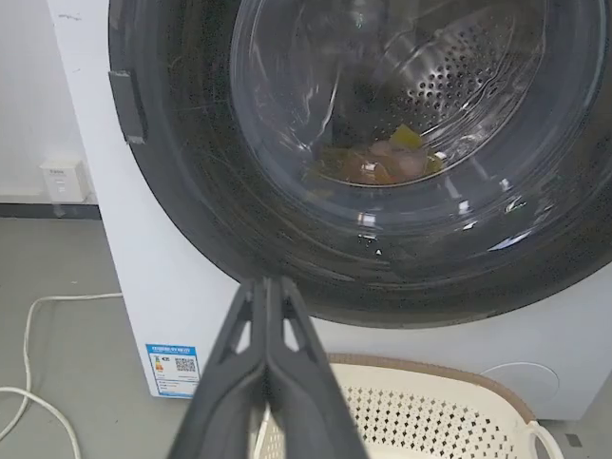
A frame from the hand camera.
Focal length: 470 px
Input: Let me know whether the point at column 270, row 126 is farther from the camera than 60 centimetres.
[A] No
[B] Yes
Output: A
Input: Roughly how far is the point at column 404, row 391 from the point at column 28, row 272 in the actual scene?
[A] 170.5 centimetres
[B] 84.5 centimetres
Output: B
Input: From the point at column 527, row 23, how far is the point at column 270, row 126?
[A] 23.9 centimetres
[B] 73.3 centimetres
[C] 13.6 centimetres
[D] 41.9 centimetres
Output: A
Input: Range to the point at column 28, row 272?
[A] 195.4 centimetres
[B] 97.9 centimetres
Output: B
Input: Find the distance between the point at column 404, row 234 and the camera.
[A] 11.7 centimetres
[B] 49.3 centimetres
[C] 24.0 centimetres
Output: B
